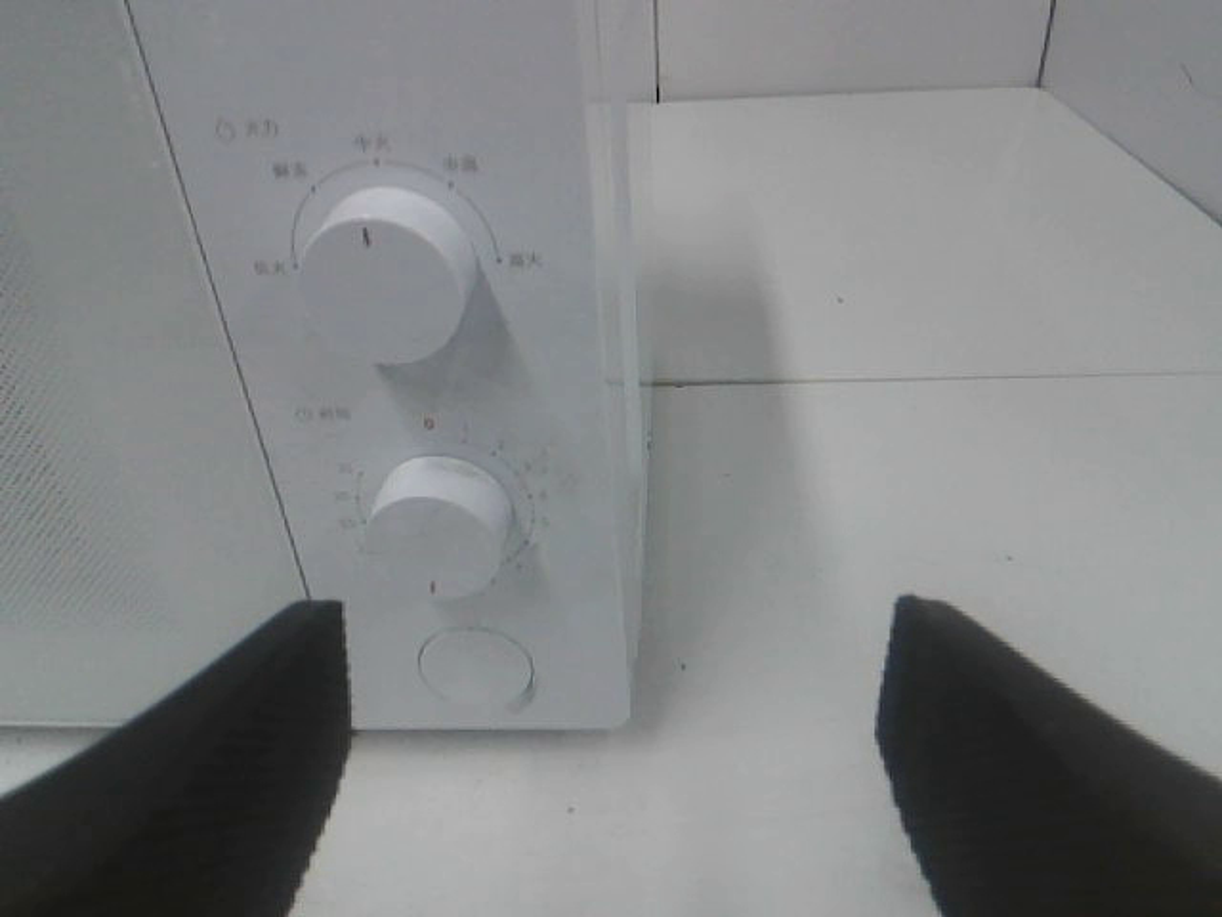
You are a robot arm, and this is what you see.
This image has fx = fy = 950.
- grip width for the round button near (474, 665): 3.6 centimeters
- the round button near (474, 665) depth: 29.9 centimeters
